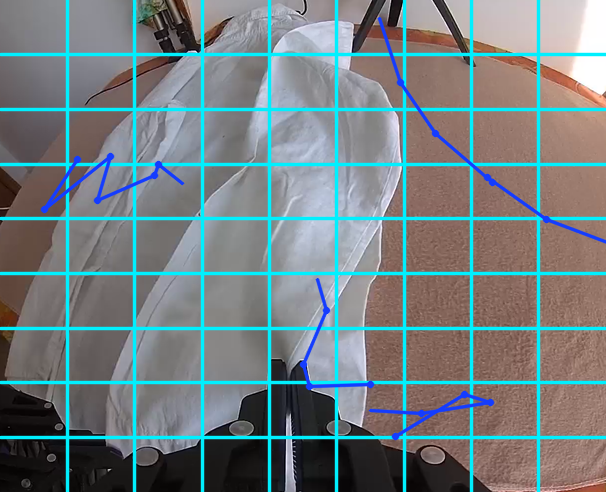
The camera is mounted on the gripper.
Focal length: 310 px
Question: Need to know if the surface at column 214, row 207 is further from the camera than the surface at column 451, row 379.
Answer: yes

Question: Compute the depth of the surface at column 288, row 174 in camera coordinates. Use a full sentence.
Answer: The depth of the surface at column 288, row 174 is 22.1 cm.

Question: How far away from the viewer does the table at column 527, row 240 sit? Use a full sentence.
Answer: The table at column 527, row 240 lies at roughly 19.2 cm from the camera.

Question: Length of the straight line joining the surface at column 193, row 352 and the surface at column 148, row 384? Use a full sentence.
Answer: The straight-line distance between the surface at column 193, row 352 and the surface at column 148, row 384 is 4.5 cm.

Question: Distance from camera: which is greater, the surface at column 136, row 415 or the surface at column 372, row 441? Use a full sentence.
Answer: Of the two, the surface at column 136, row 415 and the surface at column 372, row 441, the farther is the surface at column 136, row 415.

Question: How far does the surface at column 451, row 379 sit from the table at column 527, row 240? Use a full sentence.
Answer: The distance separating the table at column 527, row 240 and the surface at column 451, row 379 is roughly 12.7 cm.

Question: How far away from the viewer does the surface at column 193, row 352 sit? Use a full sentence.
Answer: In this image, the depth of the surface at column 193, row 352 is roughly 17.5 cm.

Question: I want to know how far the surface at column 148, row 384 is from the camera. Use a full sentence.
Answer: The distance from the camera to the surface at column 148, row 384 is 17.4 cm.

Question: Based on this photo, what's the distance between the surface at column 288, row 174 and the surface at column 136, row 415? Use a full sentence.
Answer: Measured point to point, the surface at column 288, row 174 and the surface at column 136, row 415 are 20.5 cm apart.

